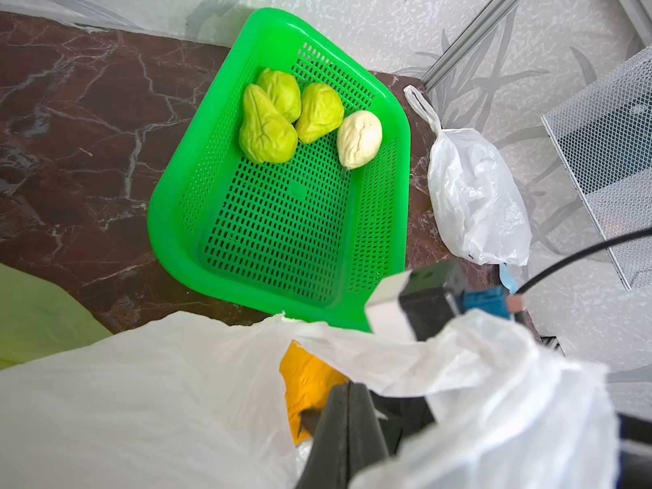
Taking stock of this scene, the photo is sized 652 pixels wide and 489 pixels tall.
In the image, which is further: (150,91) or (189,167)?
(150,91)

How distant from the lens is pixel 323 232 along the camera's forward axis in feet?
1.345

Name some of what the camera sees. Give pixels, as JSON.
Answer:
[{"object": "yellow-green bag", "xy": [14, 309]}]

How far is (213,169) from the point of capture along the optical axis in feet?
1.048

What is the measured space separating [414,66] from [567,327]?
0.735 metres

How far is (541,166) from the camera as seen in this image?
0.604 m

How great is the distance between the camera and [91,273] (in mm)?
280

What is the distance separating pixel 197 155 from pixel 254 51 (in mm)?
172

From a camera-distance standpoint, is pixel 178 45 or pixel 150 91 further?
pixel 178 45

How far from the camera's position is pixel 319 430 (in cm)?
7.3

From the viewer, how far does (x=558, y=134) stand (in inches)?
19.10

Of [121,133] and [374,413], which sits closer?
[374,413]

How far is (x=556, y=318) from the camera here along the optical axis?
25.49 inches

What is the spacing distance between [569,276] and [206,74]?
83.3 centimetres

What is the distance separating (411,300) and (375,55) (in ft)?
2.150

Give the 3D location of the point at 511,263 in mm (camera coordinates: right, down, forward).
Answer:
(448, 44, 623)

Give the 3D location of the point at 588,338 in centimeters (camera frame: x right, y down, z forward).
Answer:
(62.8, 21.0, 60.3)

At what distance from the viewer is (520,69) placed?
598 millimetres
